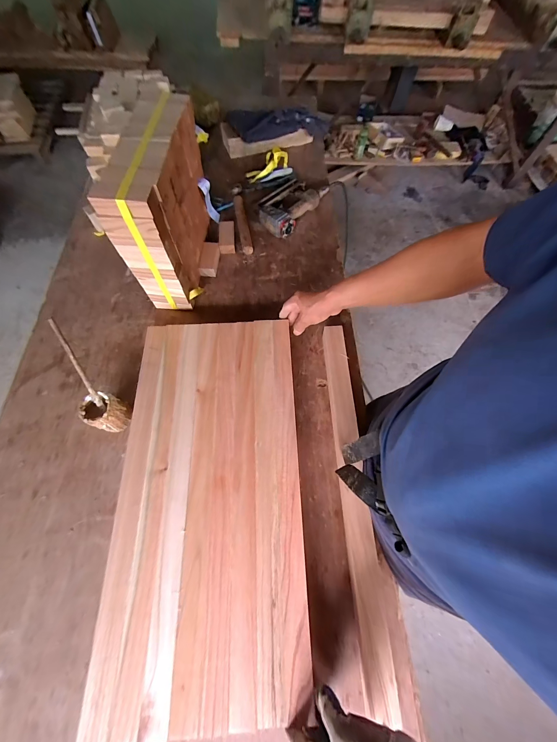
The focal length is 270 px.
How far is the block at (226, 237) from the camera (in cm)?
81.1
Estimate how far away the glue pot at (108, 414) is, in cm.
56.7
